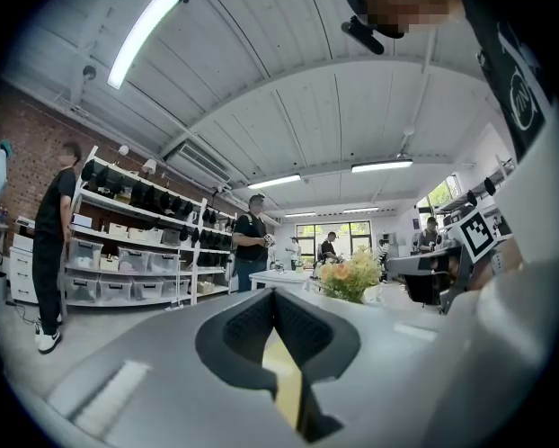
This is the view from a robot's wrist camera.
<question>pixel <255, 149> further than 4 m from cam
Return a boolean.</question>
<answer>False</answer>
<question>Pixel <240, 156> is how far from the camera? A rough figure will do.</question>
<answer>2.5 m.</answer>
<question>Pixel <272, 188> and pixel <149, 222>: which of them is farther from the lens?</question>
<answer>Pixel <272, 188>.</answer>
